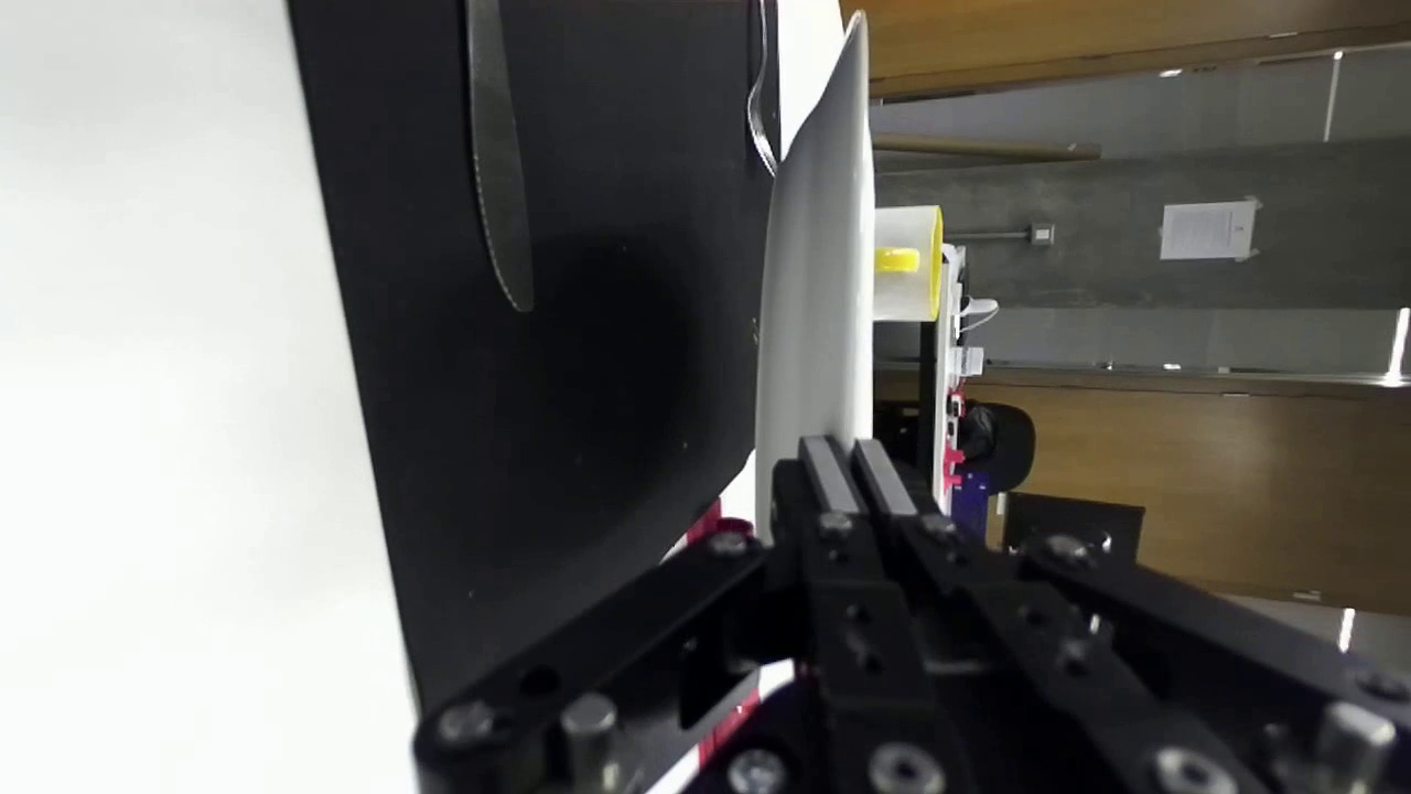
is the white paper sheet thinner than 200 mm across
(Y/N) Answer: N.
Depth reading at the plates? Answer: 198 mm.
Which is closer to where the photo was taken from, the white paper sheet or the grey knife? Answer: The grey knife.
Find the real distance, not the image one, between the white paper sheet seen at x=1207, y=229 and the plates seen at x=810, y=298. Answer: 4492 mm.
